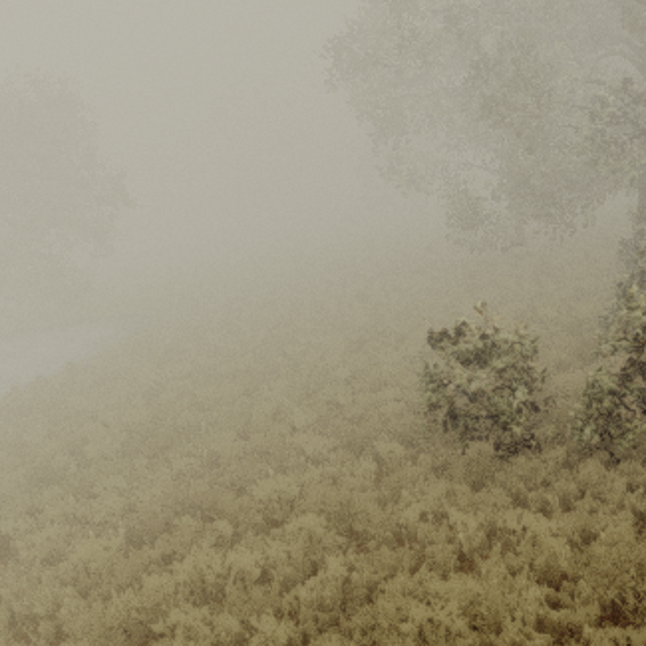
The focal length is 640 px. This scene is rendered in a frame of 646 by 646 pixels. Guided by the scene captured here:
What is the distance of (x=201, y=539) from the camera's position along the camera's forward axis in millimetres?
9137

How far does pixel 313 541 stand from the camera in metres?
8.55

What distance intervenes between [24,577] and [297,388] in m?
6.64

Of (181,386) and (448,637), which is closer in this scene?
(448,637)

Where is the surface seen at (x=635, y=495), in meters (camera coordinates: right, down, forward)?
(4.09, 2.25, 7.58)

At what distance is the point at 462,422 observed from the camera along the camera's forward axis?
11038mm

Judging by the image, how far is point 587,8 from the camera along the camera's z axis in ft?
70.8

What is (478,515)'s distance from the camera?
7785 mm

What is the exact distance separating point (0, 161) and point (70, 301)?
7031 mm

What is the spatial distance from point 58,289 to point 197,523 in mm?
28967

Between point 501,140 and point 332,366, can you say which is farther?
point 501,140

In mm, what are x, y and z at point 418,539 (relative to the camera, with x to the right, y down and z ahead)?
(1271, 2873, 8020)

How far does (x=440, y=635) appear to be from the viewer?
19.6ft

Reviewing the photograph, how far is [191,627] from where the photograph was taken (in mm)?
7003

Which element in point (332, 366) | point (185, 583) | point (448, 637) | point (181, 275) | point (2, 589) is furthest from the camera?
point (181, 275)

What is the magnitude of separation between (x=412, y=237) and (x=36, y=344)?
21274 mm

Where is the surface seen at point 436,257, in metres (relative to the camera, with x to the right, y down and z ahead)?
(5.49, -2.97, 30.11)

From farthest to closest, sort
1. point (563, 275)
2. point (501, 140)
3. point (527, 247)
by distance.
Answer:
point (527, 247), point (501, 140), point (563, 275)

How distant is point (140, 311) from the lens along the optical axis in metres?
33.5

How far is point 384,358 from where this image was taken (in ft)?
51.3

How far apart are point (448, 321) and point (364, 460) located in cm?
825

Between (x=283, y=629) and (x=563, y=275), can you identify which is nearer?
(x=283, y=629)

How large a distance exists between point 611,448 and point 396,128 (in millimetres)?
21620
